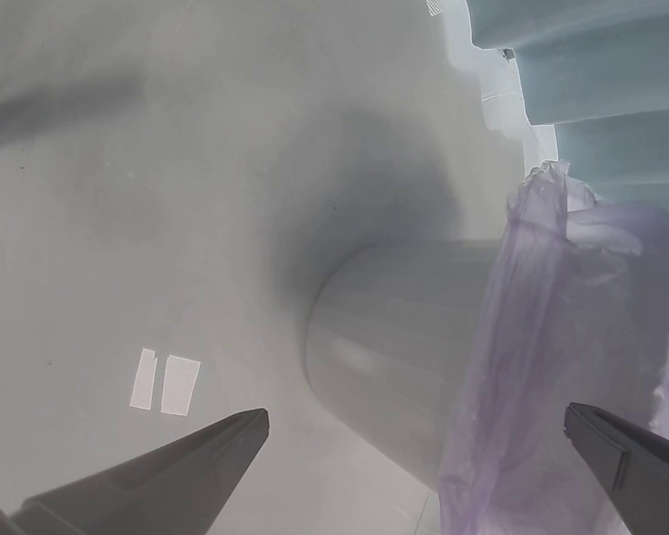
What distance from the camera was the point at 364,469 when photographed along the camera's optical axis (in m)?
0.320

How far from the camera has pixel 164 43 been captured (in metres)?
0.188

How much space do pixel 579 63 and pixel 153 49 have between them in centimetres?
53.0

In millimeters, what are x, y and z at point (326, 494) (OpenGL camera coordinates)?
(-18, -234, -291)

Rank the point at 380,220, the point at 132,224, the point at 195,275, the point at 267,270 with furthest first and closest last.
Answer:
the point at 380,220 → the point at 267,270 → the point at 195,275 → the point at 132,224

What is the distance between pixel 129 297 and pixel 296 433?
178 millimetres

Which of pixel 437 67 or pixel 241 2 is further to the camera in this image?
pixel 437 67

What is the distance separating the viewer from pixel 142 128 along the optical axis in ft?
0.627

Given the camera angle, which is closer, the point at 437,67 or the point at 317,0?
the point at 317,0

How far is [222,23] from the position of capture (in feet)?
0.681

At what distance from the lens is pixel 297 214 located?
0.863 feet

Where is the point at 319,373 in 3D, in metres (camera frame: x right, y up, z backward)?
(-0.014, -0.085, -0.252)

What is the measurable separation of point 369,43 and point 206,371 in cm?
33.9

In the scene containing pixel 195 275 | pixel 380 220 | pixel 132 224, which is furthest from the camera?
pixel 380 220

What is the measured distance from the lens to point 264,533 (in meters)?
0.250

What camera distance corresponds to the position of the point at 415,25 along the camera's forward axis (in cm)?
32.1

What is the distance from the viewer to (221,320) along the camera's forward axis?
0.234 m

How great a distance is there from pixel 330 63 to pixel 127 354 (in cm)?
28.6

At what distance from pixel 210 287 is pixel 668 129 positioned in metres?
0.721

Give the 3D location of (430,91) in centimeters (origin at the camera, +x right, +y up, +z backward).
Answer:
(11.1, 21.9, -34.5)

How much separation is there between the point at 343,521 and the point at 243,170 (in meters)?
0.372

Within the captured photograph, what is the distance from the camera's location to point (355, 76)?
0.924 feet

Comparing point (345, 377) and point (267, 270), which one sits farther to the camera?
point (267, 270)
